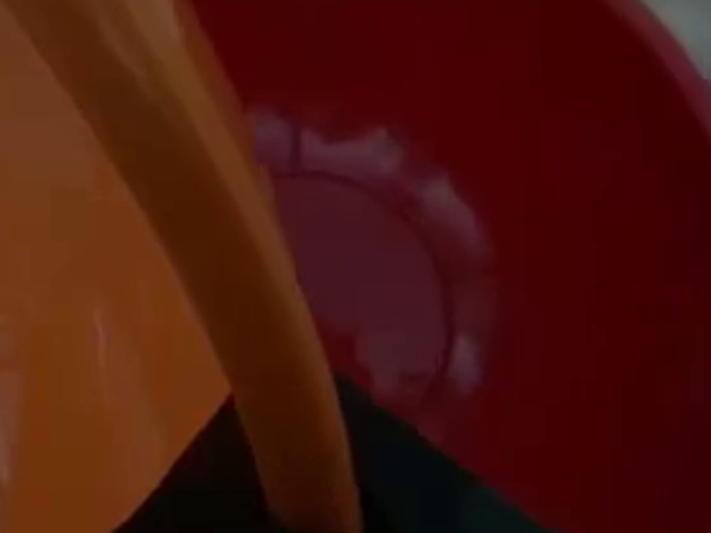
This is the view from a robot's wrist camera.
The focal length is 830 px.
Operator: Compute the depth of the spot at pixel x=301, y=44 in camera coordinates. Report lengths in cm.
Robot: 28 centimeters.
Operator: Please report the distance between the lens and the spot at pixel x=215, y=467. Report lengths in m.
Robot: 0.07 meters.
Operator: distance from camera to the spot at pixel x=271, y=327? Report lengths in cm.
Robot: 7 centimeters.
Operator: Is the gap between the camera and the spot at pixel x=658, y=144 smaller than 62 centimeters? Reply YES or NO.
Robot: YES.
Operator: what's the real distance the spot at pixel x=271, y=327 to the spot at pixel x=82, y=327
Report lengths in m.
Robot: 0.09 meters.
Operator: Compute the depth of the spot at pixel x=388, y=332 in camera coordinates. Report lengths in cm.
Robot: 30 centimeters.
